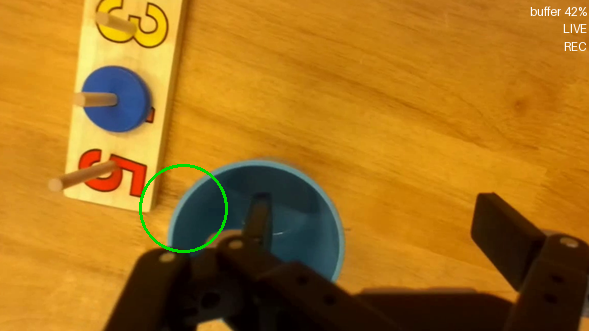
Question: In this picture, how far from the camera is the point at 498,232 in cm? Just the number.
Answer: 14.0

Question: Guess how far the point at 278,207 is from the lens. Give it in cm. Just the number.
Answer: 25.1

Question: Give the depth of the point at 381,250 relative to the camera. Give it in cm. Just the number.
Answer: 25.9

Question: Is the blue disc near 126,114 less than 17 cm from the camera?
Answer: Nope.

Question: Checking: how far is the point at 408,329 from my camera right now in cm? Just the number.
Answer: 7.7

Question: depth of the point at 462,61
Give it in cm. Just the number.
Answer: 23.6

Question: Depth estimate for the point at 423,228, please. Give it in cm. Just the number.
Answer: 25.5

